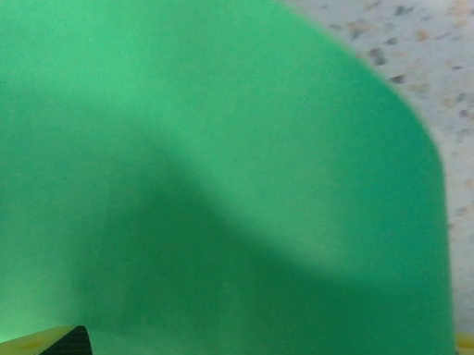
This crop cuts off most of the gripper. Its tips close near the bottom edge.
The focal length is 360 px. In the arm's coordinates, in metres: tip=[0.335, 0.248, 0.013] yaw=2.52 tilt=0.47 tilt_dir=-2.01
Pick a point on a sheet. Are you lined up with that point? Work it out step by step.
Sheet: pixel (201, 169)
Going straight down, the gripper lands at: (244, 339)
Error right in the picture: about -0.011 m
Error up in the picture: about 0.045 m
Picture right, in the arm's axes = (cos(yaw), sin(yaw)) = (cos(2.52), sin(2.52)) = (-0.813, 0.582)
Picture up, in the arm's axes = (-sin(yaw), cos(yaw)) = (-0.582, -0.813)
Move = error right * picture right + error up * picture up = -0.011 * (-0.813, 0.582) + 0.045 * (-0.582, -0.813) = (-0.017, -0.043) m
New position = tip + move = (0.335, 0.248) + (-0.017, -0.043) = (0.318, 0.205) m
Distance to move = sqrt((-0.017)^2 + (-0.043)^2) = 0.046 m
Lined up (within 0.02 m)? 0.046 >= 0.02, so no
